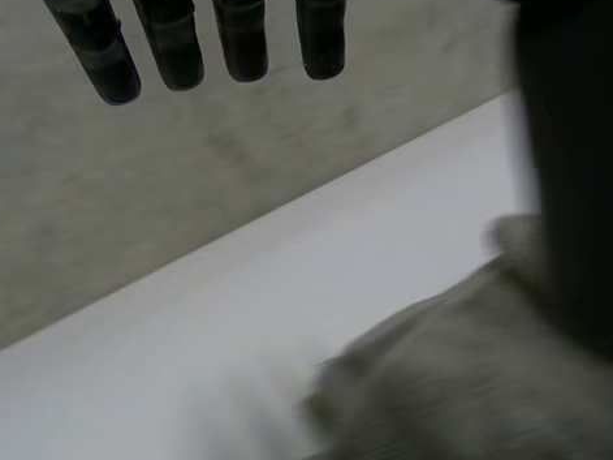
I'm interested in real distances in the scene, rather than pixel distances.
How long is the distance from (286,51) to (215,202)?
0.732 ft

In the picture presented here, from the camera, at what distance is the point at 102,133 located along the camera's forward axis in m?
0.61

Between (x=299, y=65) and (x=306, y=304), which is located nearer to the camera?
(x=306, y=304)

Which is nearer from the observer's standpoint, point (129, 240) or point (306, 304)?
point (306, 304)

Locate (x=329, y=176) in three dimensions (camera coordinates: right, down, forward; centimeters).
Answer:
(3.4, -7.6, 73.3)

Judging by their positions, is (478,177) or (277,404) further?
(478,177)

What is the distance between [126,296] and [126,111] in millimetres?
219

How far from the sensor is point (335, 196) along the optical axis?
644mm

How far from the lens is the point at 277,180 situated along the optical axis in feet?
2.31

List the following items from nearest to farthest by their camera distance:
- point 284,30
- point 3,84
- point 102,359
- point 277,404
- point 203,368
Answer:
point 277,404 → point 203,368 → point 102,359 → point 3,84 → point 284,30

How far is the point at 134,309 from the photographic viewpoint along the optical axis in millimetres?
538

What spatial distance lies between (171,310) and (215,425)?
0.717ft

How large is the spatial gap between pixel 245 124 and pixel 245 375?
0.42m

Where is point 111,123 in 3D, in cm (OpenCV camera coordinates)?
(-22.9, -12.6, 61.5)

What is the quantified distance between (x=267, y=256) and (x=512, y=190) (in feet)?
0.80

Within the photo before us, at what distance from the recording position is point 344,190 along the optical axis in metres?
0.65

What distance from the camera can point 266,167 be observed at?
697mm

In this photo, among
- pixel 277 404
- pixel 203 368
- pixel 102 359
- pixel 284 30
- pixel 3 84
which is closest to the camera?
pixel 277 404

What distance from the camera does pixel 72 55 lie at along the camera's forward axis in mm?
589

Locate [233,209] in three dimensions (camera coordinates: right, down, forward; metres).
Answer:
(-0.096, -0.028, 0.687)

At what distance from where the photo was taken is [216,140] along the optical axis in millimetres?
666

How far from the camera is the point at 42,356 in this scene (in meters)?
0.52

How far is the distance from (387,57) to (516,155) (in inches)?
11.90
